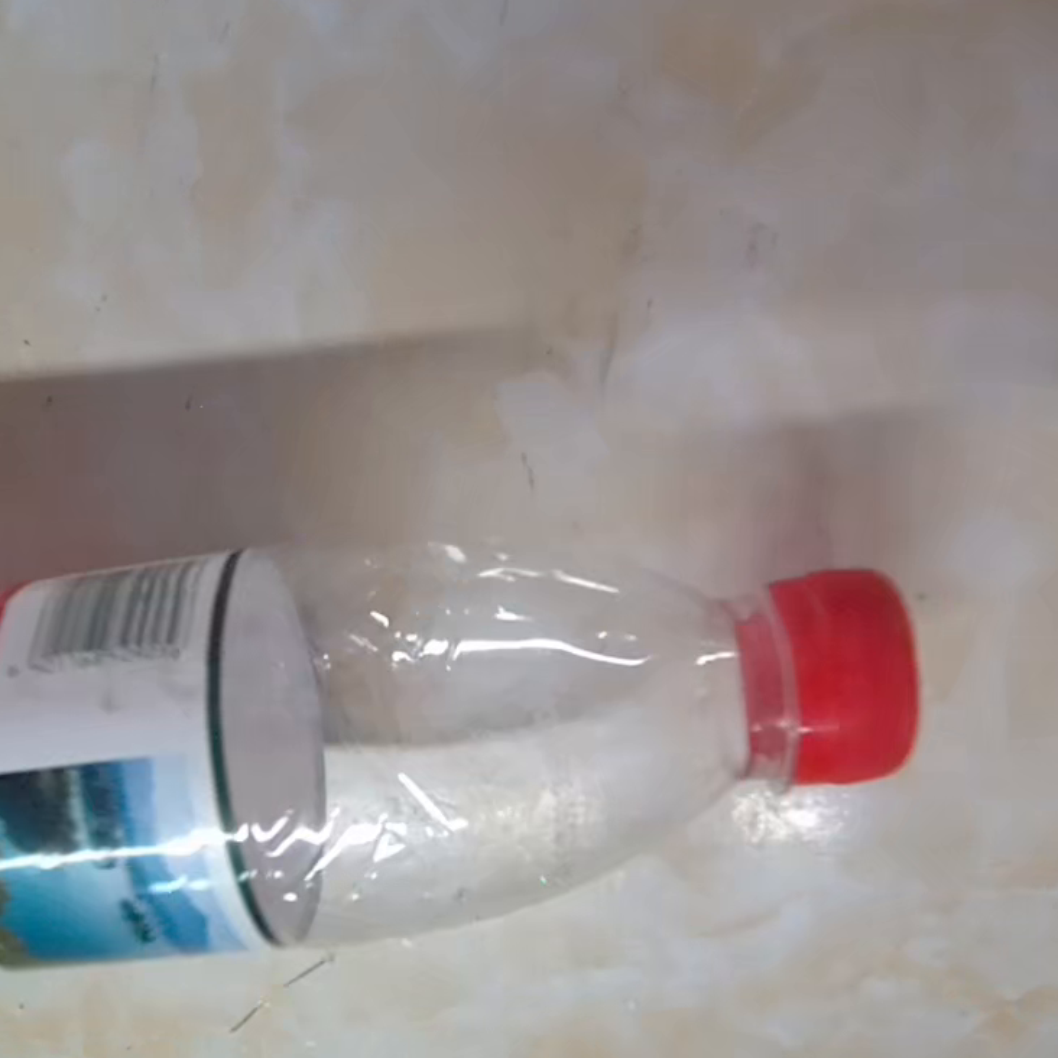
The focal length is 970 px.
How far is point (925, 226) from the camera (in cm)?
16.0
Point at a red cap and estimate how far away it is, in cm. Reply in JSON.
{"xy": [837, 607], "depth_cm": 14.5}
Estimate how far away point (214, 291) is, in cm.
18.2
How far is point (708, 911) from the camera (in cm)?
20.4
